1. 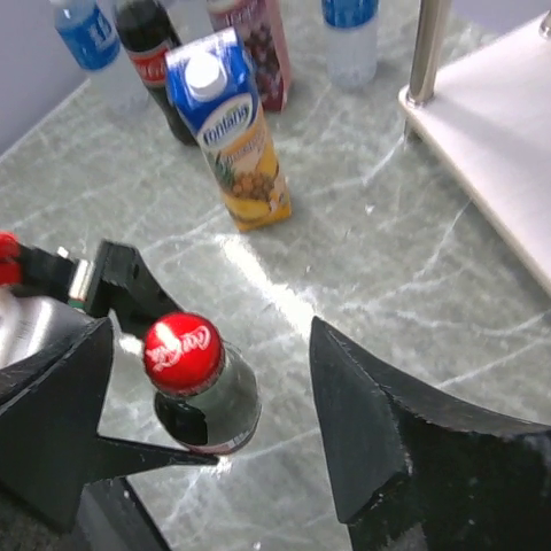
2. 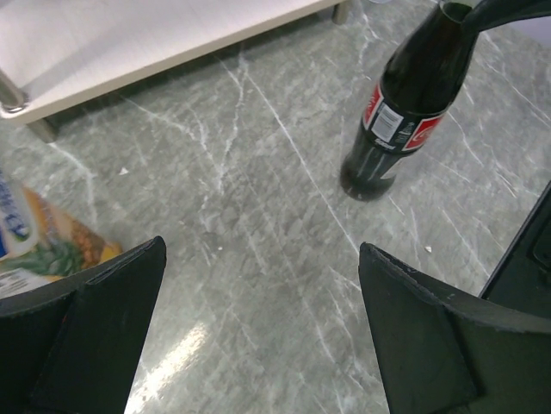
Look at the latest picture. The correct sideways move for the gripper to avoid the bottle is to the left.
